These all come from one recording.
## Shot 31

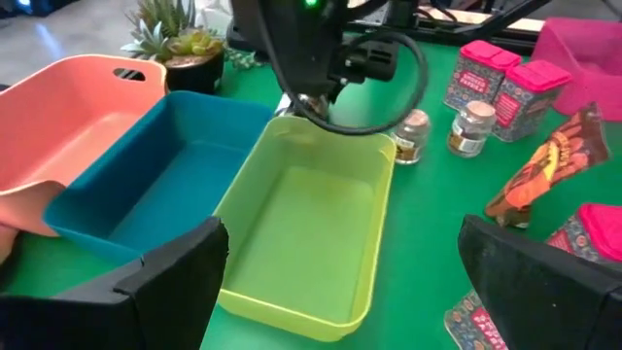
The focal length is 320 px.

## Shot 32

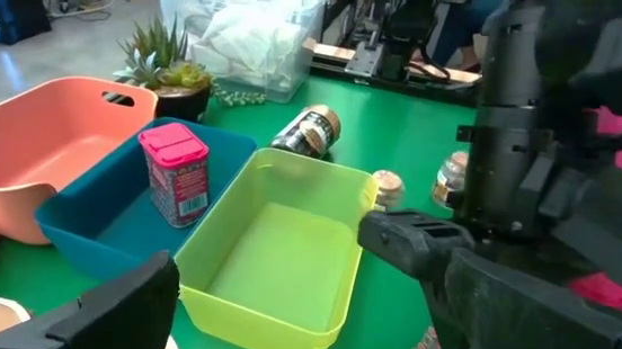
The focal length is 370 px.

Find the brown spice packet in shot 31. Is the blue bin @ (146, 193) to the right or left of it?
Left.

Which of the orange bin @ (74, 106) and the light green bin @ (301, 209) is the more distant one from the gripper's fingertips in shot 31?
The orange bin.

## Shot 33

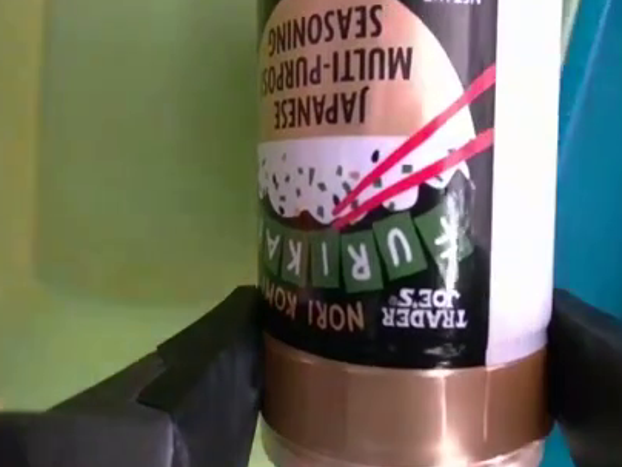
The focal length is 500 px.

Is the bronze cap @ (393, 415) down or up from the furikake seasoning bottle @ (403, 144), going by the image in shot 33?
Down.

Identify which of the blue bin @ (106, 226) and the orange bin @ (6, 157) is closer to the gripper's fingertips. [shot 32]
The blue bin.

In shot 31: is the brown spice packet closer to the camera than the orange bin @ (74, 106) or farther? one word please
Closer.

